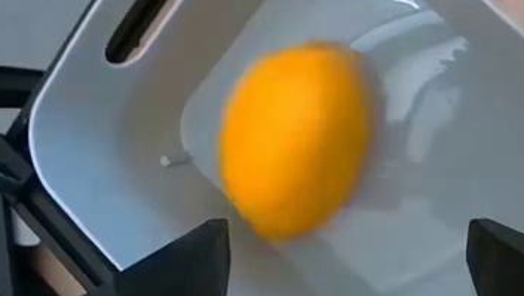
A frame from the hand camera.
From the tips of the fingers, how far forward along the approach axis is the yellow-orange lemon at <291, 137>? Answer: Approximately 6.5 centimeters
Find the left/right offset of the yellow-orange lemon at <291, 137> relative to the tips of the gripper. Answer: 1.6 centimeters to the left
